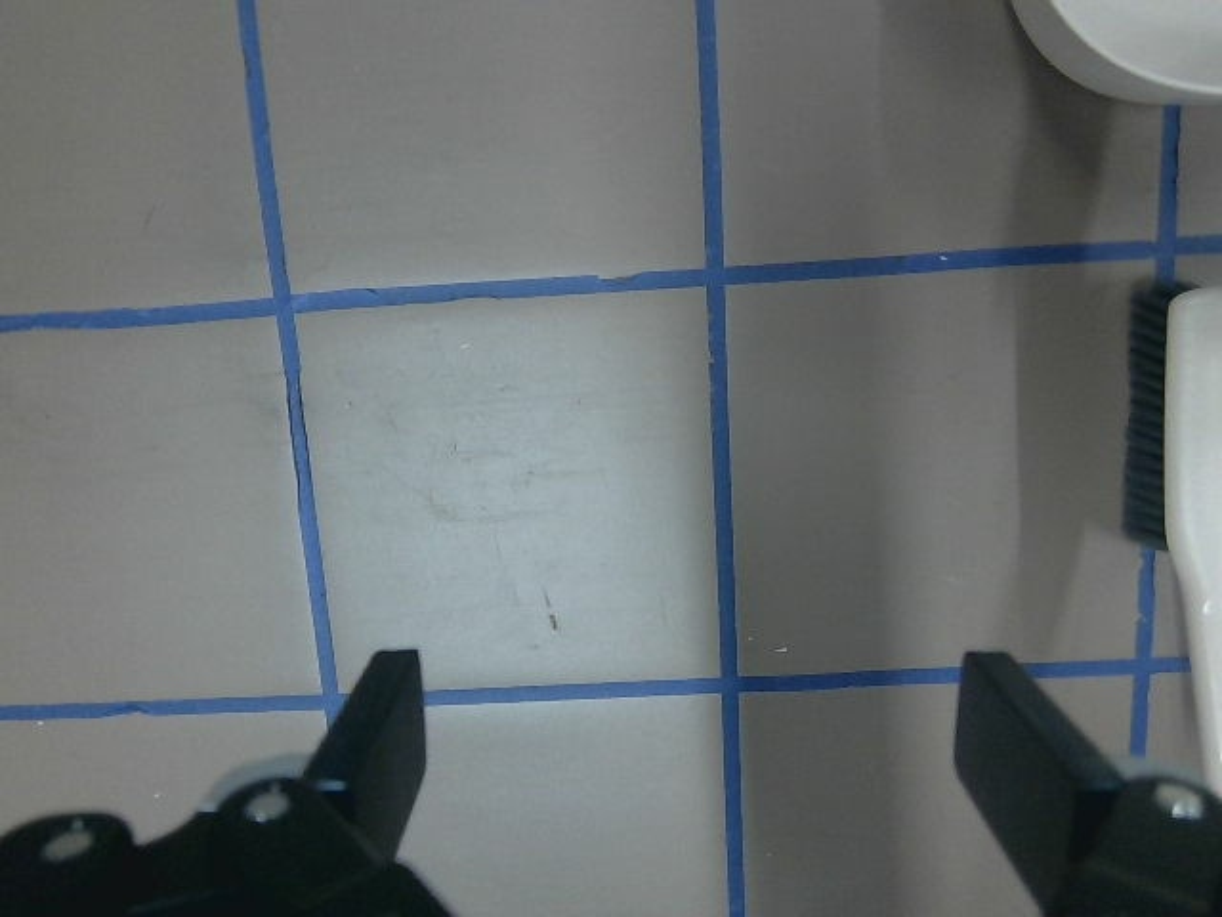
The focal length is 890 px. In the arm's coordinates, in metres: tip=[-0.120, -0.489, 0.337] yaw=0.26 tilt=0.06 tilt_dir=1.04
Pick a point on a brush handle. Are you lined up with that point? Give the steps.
Brush handle: at (1194, 323)
Where the gripper would land: (636, 423)
Gap right in the image ≈ 0.268 m
Gap up in the image ≈ 0.052 m
Image right, in the arm's axes = (cos(yaw), sin(yaw)) = (cos(0.26), sin(0.26)) = (0.966, 0.257)
Image up, in the arm's axes = (-sin(yaw), cos(yaw)) = (-0.257, 0.966)
Move = gap right × image right + gap up × image up = 0.268 × (0.966, 0.257) + 0.052 × (-0.257, 0.966) = (0.246, 0.119) m
New position = tip + move = (-0.120, -0.489) + (0.246, 0.119) = (0.126, -0.370) m
Distance to move = √(0.246² + 0.119²) = 0.273 m
Lined up (within 0.02 m)? 0.273 ≥ 0.02, so no
